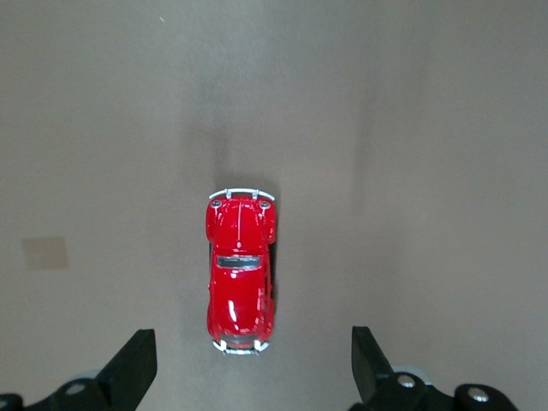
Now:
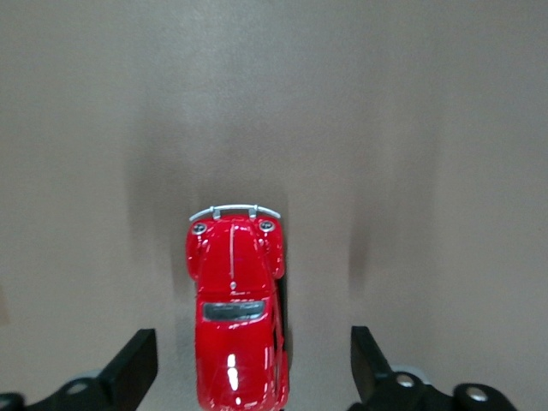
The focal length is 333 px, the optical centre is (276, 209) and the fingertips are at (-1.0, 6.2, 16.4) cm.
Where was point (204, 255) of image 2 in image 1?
[219, 223]
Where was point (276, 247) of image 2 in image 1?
[271, 221]
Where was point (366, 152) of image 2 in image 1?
[351, 151]
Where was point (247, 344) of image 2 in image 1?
[246, 285]
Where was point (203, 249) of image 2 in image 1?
[218, 219]
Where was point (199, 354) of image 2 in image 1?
[212, 292]
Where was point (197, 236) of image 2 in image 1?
[214, 209]
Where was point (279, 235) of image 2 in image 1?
[273, 212]
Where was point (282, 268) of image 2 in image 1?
[274, 237]
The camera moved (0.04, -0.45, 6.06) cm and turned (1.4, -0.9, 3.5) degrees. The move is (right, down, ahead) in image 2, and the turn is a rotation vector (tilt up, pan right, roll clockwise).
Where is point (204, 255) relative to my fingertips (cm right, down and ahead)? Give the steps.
Match in image 1: (219, 223)
Lens distortion: small
Without the rotation = (219, 223) rotated by (-1.4, 0.9, -3.5) degrees = (225, 234)
Shift in x = 225 - 204 = 21 px
Pixels from centre = 225 - 276 = -51 px
Depth = (focal length * move right - pixels from centre * move ahead) / shift = (333 * 0.04 - (-51) * 6.06) / 21 = (13.32 - (-309.06)) / 21 = 322.38 / 21 = 15.4 cm
Right of the camera = (x - centre x) * depth / focal length = (204 - 276) * 15.4 / 333 = -3.3 cm
Down from the camera = (y - centre y) * depth / focal length = (255 - 209) * 15.4 / 333 = 2.1 cm
From the fingertips = (right, down, depth) - fingertips = (-3.3, 2.1, 15.4) - (-1.0, 6.2, 16.4) = (-2.3, -4.1, -1.0) cm
If I closed now, would that point be between the fingertips? no
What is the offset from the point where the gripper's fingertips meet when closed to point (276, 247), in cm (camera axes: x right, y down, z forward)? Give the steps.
Match in image 1: (271, 221)
Lens distortion: small
Without the rotation = (271, 221) rotated by (-1.4, 0.9, -3.5) degrees = (277, 229)
Shift in y = 229 - 247 = -18 px
Pixels from centre = 229 - 209 = 20 px
Depth = (focal length * move down - pixels from centre * move ahead) / shift = (333 * (-0.45) - 20 * 6.06) / (-18) = (-149.85 - 121.2) / (-18) = -271.05 / (-18) = 15.1 cm
Right of the camera = (x - centre x) * depth / focal length = (276 - 276) * 15.1 / 333 = 0.0 cm
Down from the camera = (y - centre y) * depth / focal length = (247 - 209) * 15.1 / 333 = 1.7 cm
From the fingertips = (right, down, depth) - fingertips = (0.0, 1.7, 15.1) - (-1.0, 6.2, 16.4) = (1.0, -4.5, -1.3) cm
If I closed now, would that point be between the fingertips? no
